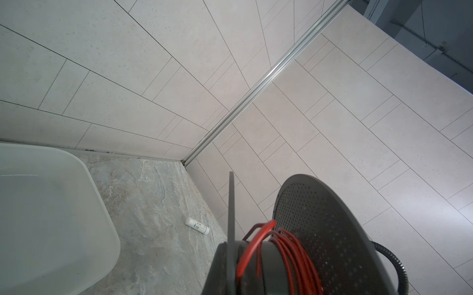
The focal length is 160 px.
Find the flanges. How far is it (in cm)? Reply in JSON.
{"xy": [328, 230], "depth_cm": 9.7}
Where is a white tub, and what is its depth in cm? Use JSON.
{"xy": [51, 204], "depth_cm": 30.6}
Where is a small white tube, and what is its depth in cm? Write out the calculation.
Position in the image: (197, 226)
Opposite edges: (185, 220), (209, 232)
Span in pixels = sqrt((209 - 185)**2 + (232 - 220)**2) = 27 px
Real span ~ 9.6 cm
Depth = focal length * real span / span in pixels = 160 * 9.6 / 27 = 56.9 cm
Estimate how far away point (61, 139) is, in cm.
40.3
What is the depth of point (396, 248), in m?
0.57
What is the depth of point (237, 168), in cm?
78.1
